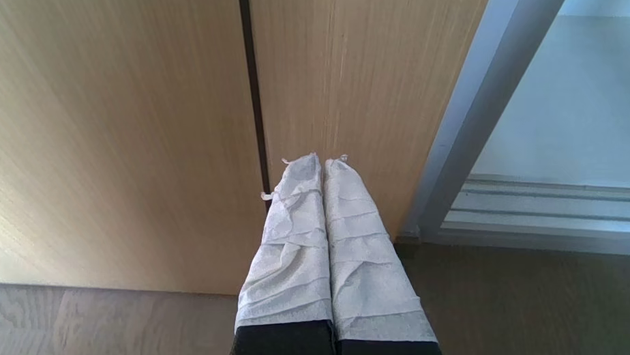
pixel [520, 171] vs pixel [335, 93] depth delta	47.7 centimeters
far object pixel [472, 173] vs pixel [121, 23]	pixel [472, 173]
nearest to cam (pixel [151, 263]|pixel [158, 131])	pixel [158, 131]
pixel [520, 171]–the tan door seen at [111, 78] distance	72.9 centimeters
